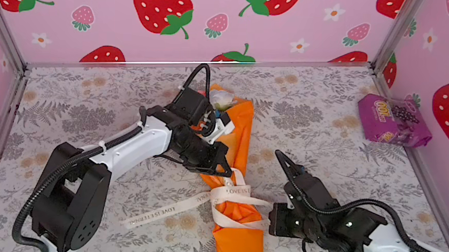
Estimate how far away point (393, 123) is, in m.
1.020
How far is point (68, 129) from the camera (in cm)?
108.4
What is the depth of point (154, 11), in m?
1.126
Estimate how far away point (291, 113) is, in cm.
112.3
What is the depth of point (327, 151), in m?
1.035
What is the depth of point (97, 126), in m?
1.089
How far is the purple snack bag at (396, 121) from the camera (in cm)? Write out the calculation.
Endpoints: (394, 144), (397, 98)
Physical span ~ 13.3 cm
Apparent span = sqrt((397 - 394)**2 + (144 - 98)**2) = 46 px
Focal length ~ 380 px
Distance = focal length * physical span / apparent span = 380 * 13.3 / 46 = 109.9 cm
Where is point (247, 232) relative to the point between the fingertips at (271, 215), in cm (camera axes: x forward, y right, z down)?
-3.1, -6.0, 2.7
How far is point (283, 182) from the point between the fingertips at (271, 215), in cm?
13.6
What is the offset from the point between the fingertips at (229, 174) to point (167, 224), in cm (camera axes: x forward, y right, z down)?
3.1, -14.6, 12.6
